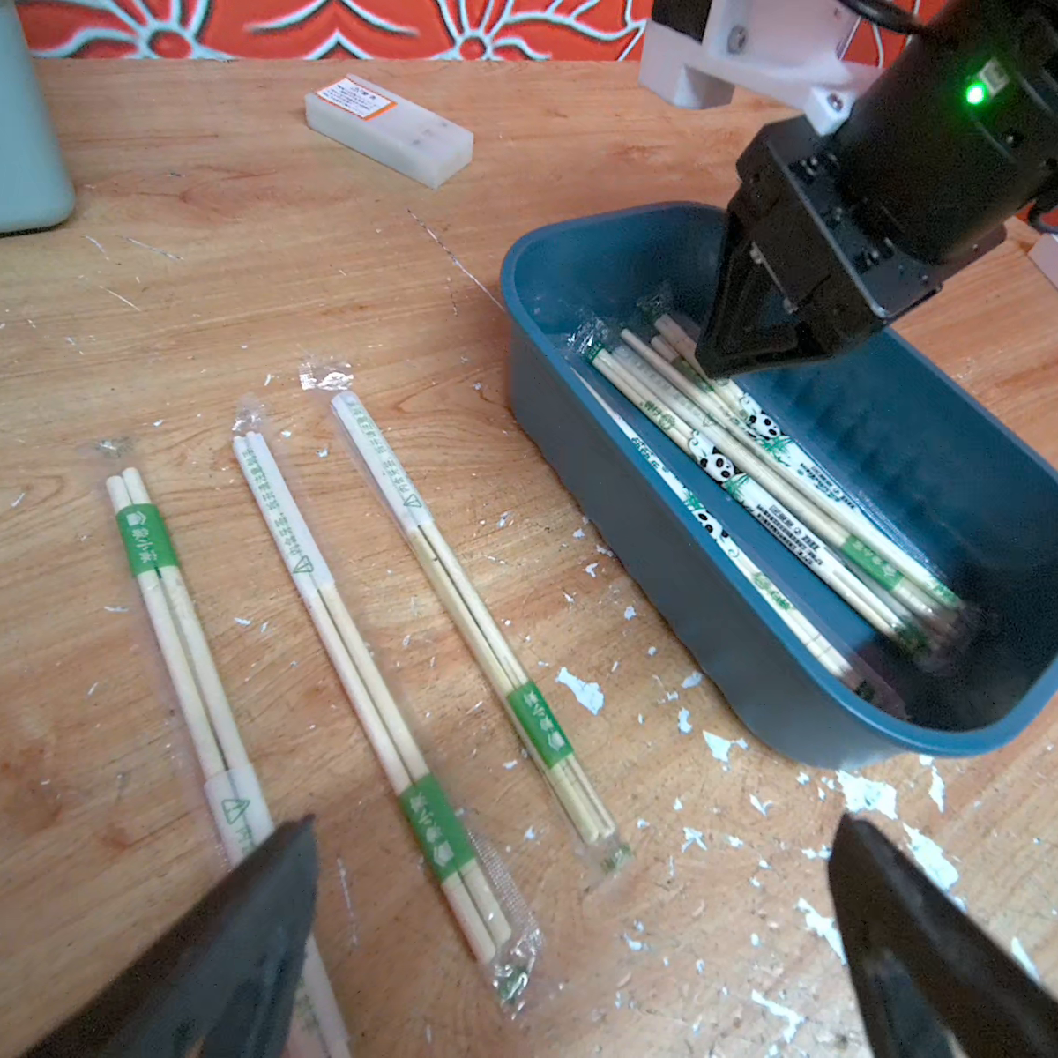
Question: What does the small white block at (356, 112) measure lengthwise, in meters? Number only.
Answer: 0.102

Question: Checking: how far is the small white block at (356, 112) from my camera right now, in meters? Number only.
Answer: 0.374

